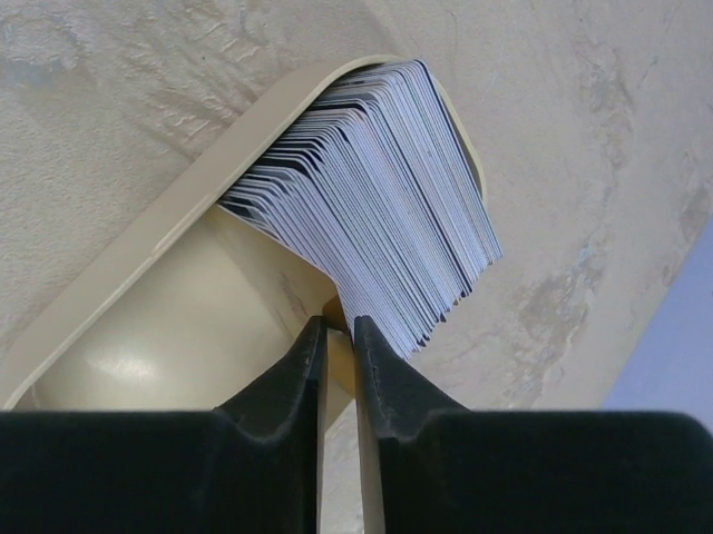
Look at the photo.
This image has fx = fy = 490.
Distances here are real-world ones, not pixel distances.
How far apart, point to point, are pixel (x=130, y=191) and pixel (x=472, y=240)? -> I get 121 mm.
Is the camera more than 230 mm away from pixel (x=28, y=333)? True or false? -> False.
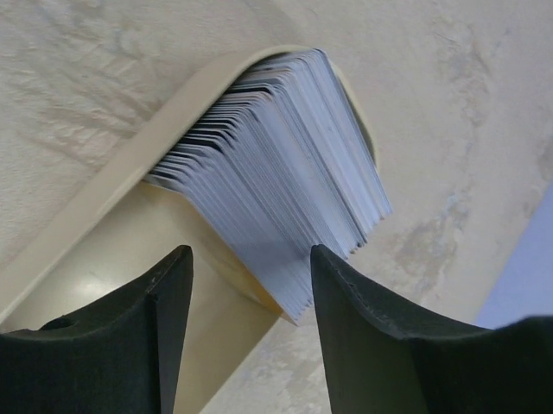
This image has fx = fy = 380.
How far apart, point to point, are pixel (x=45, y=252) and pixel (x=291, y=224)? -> I get 101 mm.
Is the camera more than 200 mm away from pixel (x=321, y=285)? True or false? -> False.
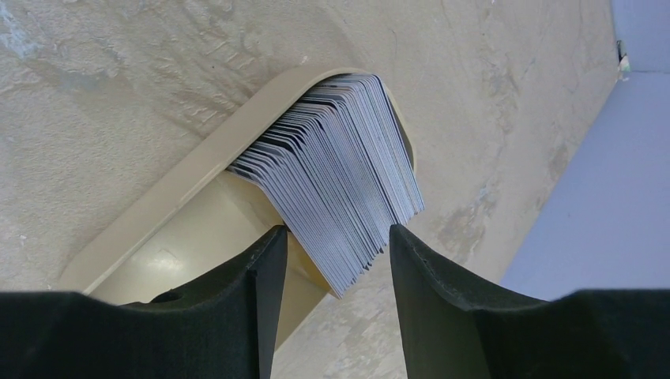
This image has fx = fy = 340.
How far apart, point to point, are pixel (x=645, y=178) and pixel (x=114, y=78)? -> I get 541 mm.
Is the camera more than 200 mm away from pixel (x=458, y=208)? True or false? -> True.
